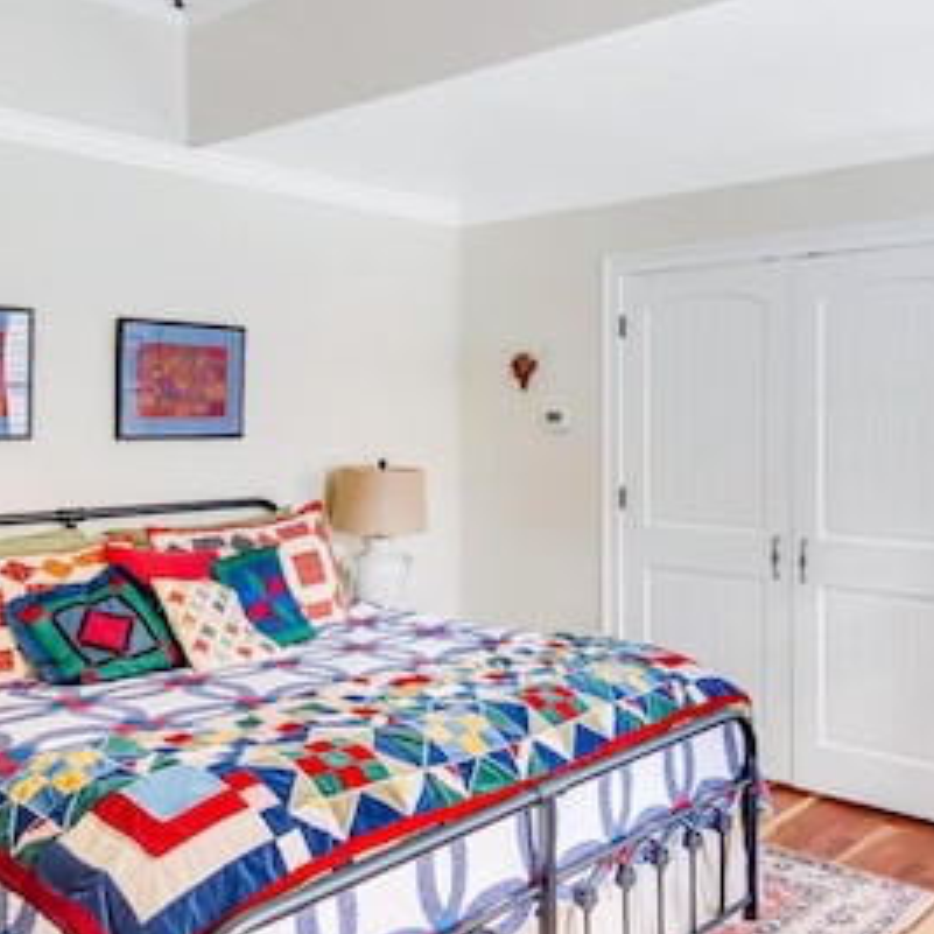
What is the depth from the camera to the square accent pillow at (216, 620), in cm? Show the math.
Opposite edges: (152, 583), (280, 652)
Physical span across the view ≈ 40.9 cm
Span in pixels = √((280 - 152)² + (652 - 583)²) = 145 px
Focal length ≈ 1140 px
Distance = focal length · physical span / span in pixels = 1140 · 40.9 / 145 = 321.6 cm
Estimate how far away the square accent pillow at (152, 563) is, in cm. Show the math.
Opposite edges: (105, 561), (212, 569)
Physical span across the view ≈ 31.5 cm
Span in pixels = √((212 - 105)² + (569 - 561)²) = 107 px
Distance = focal length · physical span / span in pixels = 1140 · 31.5 / 107 = 335.6 cm
